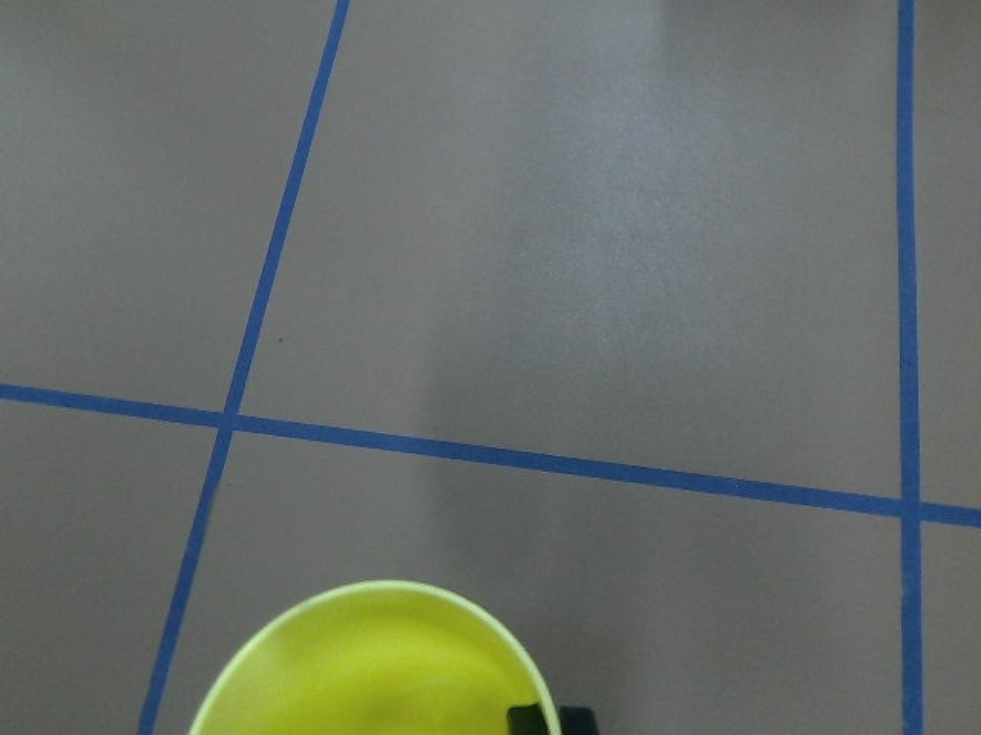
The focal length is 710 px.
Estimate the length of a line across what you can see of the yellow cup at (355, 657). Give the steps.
Physical size: about 7.7 cm
Opposite edges: (233, 657), (529, 657)
Apparent size = 529 - 233 = 296 px
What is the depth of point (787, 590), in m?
0.38
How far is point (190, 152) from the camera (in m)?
0.51
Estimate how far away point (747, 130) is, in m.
0.47
